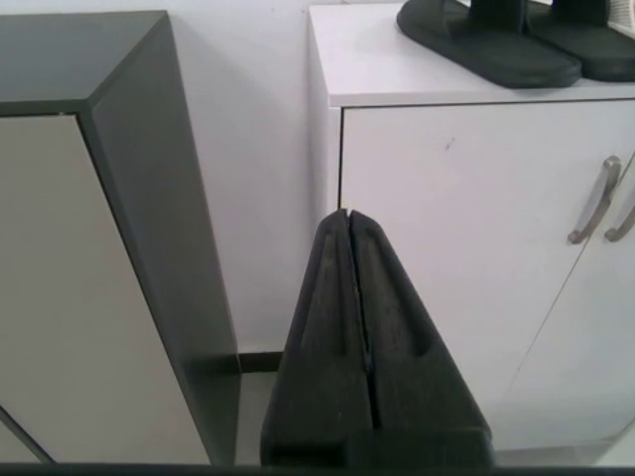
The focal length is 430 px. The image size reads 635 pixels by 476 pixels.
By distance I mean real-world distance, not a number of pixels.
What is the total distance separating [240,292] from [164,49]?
0.436m

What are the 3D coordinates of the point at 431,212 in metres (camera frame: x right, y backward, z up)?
(0.093, -0.359, 0.021)

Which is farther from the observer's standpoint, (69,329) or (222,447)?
(222,447)

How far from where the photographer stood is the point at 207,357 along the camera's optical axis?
613 millimetres

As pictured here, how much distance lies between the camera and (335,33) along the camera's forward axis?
0.404m

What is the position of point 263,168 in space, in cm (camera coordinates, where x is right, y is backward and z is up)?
(-7.6, -61.3, 9.7)

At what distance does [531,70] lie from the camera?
0.290 metres

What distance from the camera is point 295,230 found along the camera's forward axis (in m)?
0.686

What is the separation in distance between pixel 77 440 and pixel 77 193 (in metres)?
0.440

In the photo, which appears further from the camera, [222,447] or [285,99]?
[222,447]

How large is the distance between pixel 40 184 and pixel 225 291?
0.477 m

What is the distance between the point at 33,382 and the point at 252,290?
357 mm

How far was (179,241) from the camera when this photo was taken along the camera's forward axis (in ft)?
1.600

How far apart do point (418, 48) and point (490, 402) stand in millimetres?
463

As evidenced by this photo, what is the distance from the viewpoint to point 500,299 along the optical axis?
0.441 m

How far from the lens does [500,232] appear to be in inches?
14.95

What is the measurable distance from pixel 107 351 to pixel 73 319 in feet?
0.185

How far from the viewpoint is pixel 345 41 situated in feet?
1.257

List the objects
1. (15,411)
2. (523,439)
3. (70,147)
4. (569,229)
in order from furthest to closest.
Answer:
1. (523,439)
2. (15,411)
3. (569,229)
4. (70,147)

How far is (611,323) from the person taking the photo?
1.582 feet

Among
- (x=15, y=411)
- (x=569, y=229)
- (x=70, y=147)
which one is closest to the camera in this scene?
(x=70, y=147)

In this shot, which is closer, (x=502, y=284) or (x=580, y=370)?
(x=502, y=284)

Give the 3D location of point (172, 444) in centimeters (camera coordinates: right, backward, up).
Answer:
(-20.6, -61.3, -29.4)
